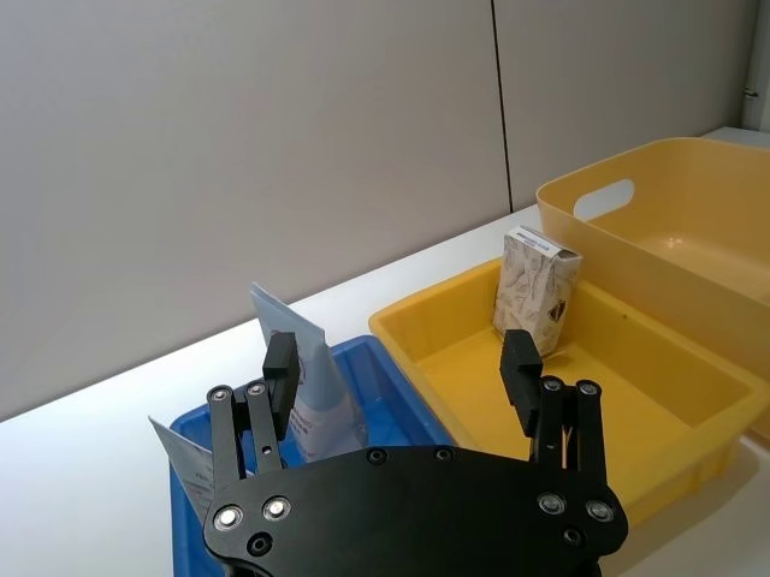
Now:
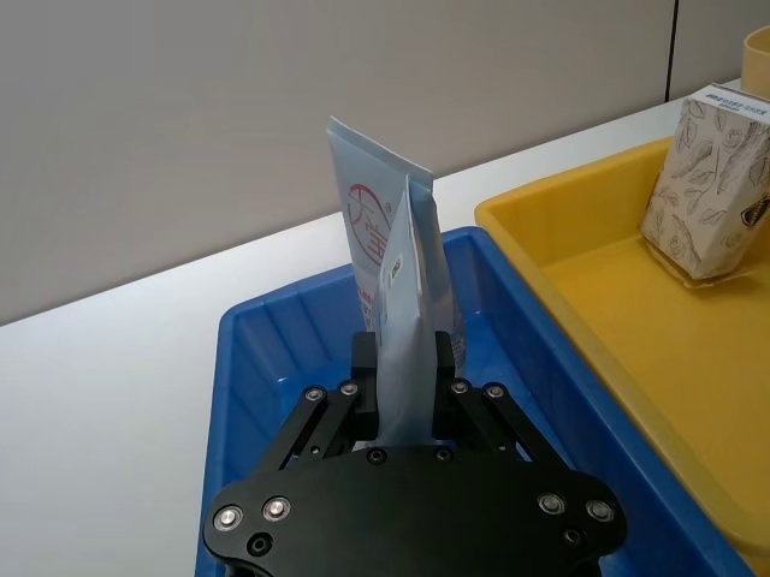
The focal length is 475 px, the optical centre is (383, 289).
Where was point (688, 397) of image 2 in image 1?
[528, 448]
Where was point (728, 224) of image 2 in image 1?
[541, 320]
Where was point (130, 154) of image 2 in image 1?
[66, 285]
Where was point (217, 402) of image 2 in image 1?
[174, 499]
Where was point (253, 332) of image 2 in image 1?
[199, 436]
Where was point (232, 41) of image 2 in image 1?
[162, 190]
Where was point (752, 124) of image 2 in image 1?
[542, 256]
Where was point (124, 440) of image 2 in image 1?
[75, 550]
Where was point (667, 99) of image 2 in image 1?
[511, 210]
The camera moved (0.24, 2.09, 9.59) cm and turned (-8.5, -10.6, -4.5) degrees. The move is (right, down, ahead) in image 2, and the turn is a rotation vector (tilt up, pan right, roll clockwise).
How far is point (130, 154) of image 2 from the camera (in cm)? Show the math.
Same point in image 1: (66, 285)
Lens distortion: small
Corrected for the turn = (66, 285) rotated by (8.5, 10.6, 4.5) degrees = (180, 198)
Shift in x = 180 - 130 = 50 px
Pixels from centre = 180 - 383 = -203 px
Depth = (focal length * move right - pixels from centre * move ahead) / shift = (475 * 0.24 - (-203) * 9.59) / 50 = (114 - (-1946.77)) / 50 = 2060.77 / 50 = 41.2 cm
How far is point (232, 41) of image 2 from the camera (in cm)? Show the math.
Same point in image 1: (162, 190)
Lens distortion: small
Corrected for the turn = (162, 190) rotated by (8.5, 10.6, 4.5) degrees = (265, 109)
Shift in y = 109 - 41 = 68 px
Pixels from centre = 109 - 289 = -180 px
Depth = (focal length * move down - pixels from centre * move ahead) / shift = (475 * 2.09 - (-180) * 9.59) / 68 = (992.75 - (-1726.2)) / 68 = 2718.95 / 68 = 40.0 cm
